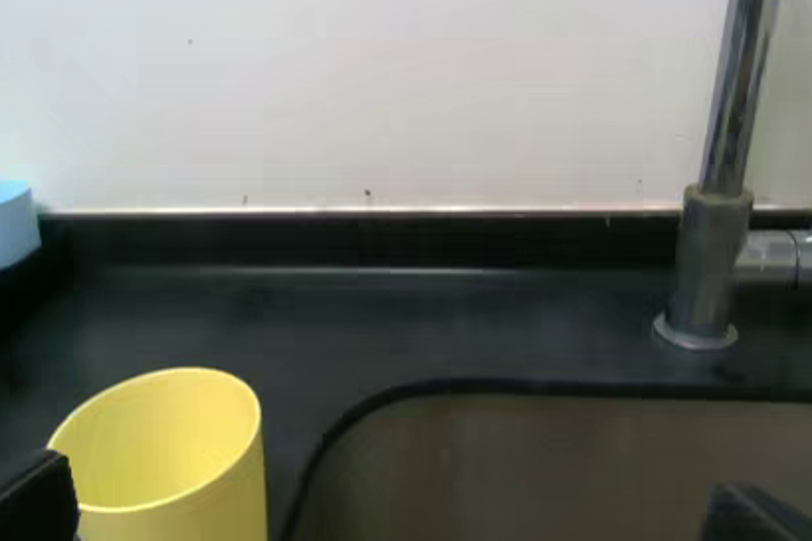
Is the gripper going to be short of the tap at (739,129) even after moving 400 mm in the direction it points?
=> Nope.
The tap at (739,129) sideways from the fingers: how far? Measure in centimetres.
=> Right: 18.3 cm.
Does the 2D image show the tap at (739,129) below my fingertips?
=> Nope.
